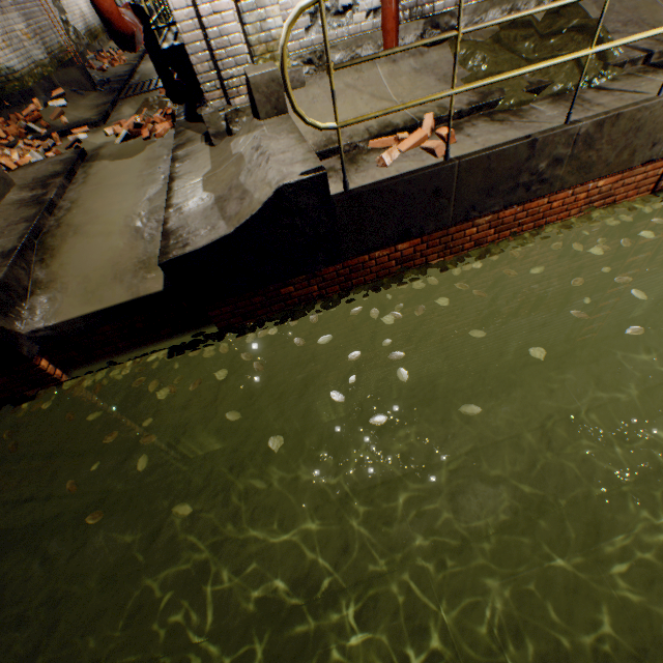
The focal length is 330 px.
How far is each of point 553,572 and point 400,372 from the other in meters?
4.78

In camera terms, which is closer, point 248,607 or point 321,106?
point 321,106

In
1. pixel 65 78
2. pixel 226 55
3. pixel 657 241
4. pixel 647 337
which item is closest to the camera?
pixel 226 55

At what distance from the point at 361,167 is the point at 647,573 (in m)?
7.14

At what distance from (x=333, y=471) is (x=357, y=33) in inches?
258

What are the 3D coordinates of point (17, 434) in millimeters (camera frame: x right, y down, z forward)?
(-4009, 1314, 4227)

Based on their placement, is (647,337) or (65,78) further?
(65,78)

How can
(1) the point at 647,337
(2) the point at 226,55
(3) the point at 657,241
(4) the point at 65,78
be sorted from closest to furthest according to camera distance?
(2) the point at 226,55 < (3) the point at 657,241 < (1) the point at 647,337 < (4) the point at 65,78

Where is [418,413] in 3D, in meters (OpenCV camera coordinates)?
(1.65, 1.57, 6.31)

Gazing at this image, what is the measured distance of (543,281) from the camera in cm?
493

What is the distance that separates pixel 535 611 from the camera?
493 cm

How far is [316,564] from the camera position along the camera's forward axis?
5527 millimetres

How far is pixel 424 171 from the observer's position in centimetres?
309

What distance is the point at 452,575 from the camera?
206 inches

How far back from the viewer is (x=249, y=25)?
362cm

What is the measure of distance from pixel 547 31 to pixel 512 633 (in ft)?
26.6

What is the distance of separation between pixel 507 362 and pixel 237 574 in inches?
242

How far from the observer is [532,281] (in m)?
4.86

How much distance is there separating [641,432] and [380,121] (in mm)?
6892

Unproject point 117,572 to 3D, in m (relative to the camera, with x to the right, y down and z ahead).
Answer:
(-3.69, 4.15, 5.71)

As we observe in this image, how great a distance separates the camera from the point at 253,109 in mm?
4148

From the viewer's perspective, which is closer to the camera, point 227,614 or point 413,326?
point 413,326

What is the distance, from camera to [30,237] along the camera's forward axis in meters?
3.88
